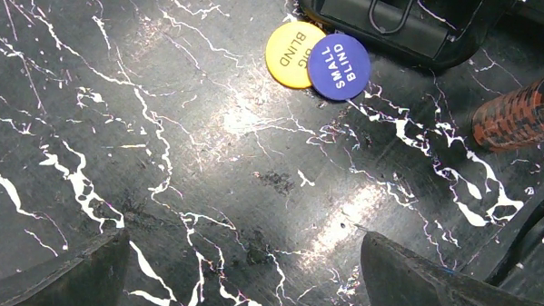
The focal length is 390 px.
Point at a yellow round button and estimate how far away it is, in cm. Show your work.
Position in the image: (295, 37)
Edges: (283, 84), (301, 22)
Size in the image = √((301 − 283)² + (84 − 22)²) = 65 px
Physical size ≈ 4.7 cm
Depth = focal length × physical size / size in the image = 390 × 4.7 / 65 = 28.2 cm
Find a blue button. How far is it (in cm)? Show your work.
Position in the image: (338, 62)
Edges: (339, 34), (339, 100)
Size in the image = 100 − 34 = 66 px
Physical size ≈ 4.8 cm
Depth = focal length × physical size / size in the image = 390 × 4.8 / 66 = 28.4 cm
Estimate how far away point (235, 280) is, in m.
0.288
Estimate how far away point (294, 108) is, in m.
0.290
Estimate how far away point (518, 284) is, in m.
0.294
